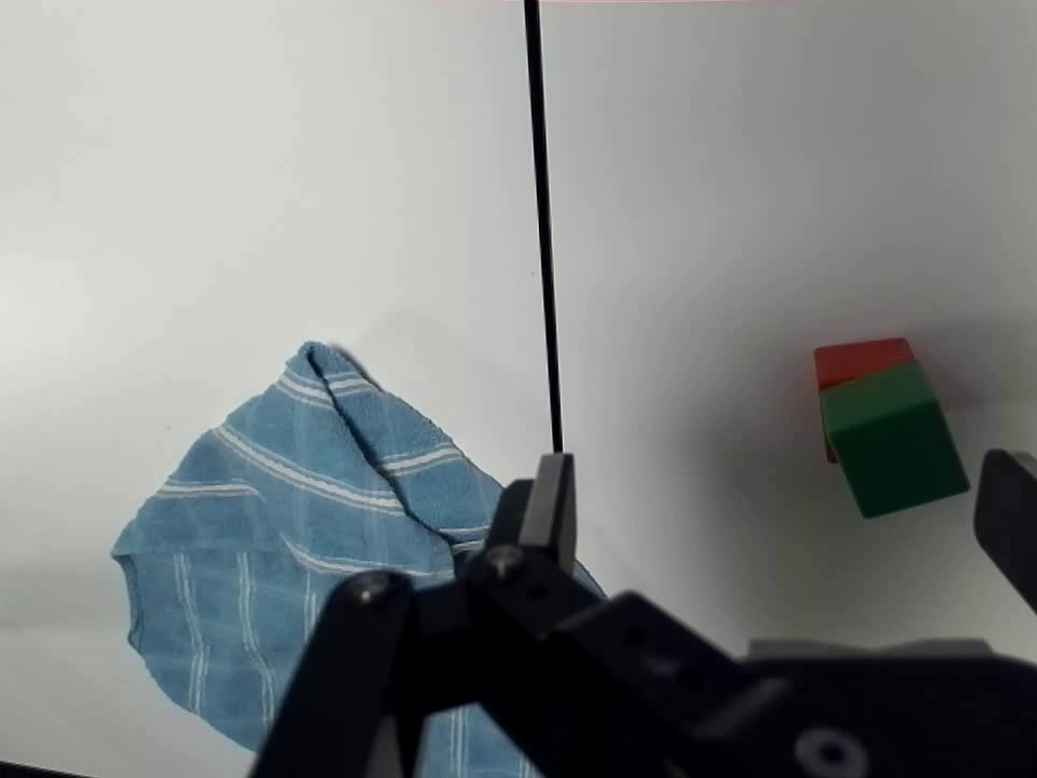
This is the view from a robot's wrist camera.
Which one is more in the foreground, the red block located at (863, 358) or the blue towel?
red block
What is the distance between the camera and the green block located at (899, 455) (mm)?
329
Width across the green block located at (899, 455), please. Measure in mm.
48
